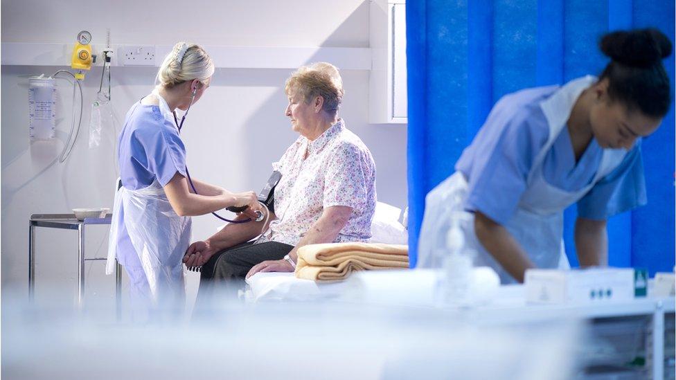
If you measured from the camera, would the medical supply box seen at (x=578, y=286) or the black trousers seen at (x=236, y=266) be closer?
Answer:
The medical supply box.
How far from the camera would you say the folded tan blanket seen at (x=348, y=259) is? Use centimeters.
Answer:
Looks like 370.7 cm.
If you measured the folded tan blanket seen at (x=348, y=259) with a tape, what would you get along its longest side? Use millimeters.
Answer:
About 351 mm.
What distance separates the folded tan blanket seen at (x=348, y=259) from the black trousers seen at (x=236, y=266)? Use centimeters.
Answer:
It's about 64.6 cm.
